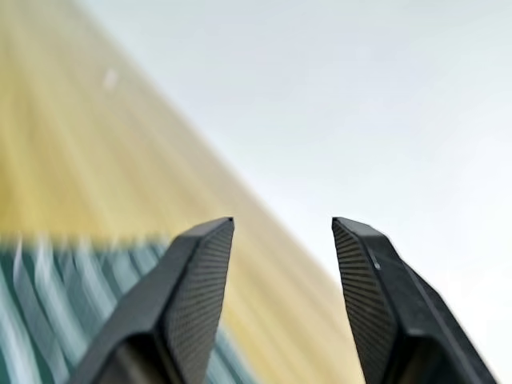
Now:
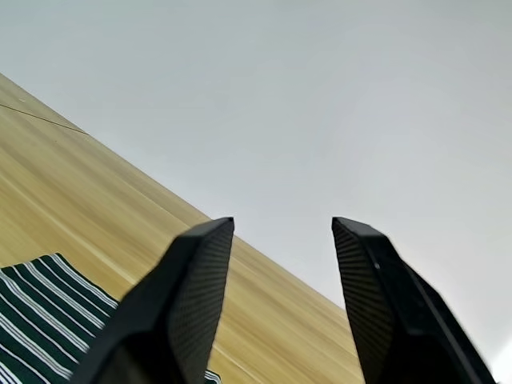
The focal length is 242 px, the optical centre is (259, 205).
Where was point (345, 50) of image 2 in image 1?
[492, 70]
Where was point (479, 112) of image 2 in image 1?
out of view
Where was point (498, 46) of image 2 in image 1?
out of view
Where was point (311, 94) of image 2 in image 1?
[440, 116]
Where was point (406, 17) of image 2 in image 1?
out of view
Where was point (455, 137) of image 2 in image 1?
out of view
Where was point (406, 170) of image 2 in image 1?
out of view
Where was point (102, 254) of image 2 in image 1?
hidden
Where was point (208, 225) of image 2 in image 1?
on the gripper
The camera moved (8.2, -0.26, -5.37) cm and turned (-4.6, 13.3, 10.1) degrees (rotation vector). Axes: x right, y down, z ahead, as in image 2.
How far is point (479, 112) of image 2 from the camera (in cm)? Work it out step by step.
In image 1: out of view, so can't triangulate
Depth by eye ≈ 55.4 cm
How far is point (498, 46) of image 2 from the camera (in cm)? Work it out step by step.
In image 1: out of view, so can't triangulate
Depth by eye ≈ 52.8 cm
